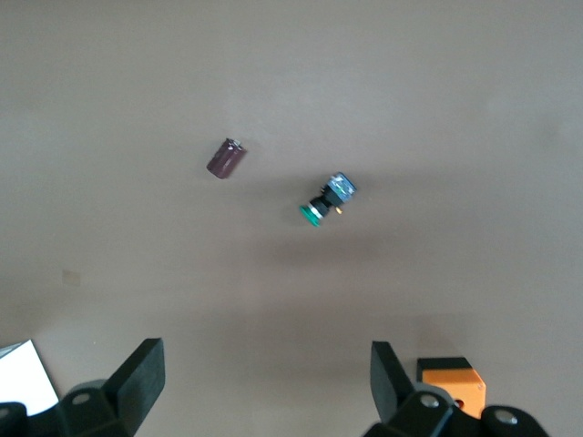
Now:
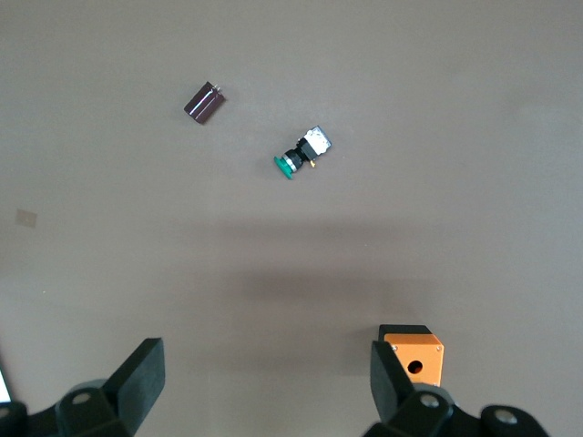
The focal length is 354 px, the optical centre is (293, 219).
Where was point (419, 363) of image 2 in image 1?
[461, 402]
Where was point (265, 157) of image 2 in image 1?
[290, 206]
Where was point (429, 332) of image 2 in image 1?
[469, 366]
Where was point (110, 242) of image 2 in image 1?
[149, 295]
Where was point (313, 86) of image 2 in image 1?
[334, 130]
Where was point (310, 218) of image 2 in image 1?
[339, 262]
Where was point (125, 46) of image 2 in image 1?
[144, 110]
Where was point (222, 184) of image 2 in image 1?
[250, 234]
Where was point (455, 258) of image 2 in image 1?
[492, 290]
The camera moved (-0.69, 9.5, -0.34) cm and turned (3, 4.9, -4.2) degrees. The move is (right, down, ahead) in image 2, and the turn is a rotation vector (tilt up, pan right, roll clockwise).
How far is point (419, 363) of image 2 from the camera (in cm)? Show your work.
Same point in image 1: (461, 402)
Lens distortion: small
With the camera's turn undone = (461, 402) rotated by (-3, -4.9, 4.2) degrees = (415, 430)
Disparity in y = 430 - 363 = 67 px
Pixels from centre = 430 - 219 = 211 px
Depth = (focal length * move down - pixels from centre * move ahead) / disparity = (354 * 9.5 - 211 * (-0.34)) / 67 = (3363 - (-71.74)) / 67 = 3434.74 / 67 = 51.3 cm
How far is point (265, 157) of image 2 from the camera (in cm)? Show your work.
Same point in image 1: (290, 206)
Lens distortion: small
With the camera's turn undone = (290, 206) rotated by (-3, -4.9, 4.2) degrees = (260, 223)
Disparity in y = 223 - 157 = 66 px
Pixels from centre = 223 - 219 = 4 px
Depth = (focal length * move down - pixels from centre * move ahead) / disparity = (354 * 9.5 - 4 * (-0.34)) / 66 = (3363 - (-1.36)) / 66 = 3364.36 / 66 = 51.0 cm
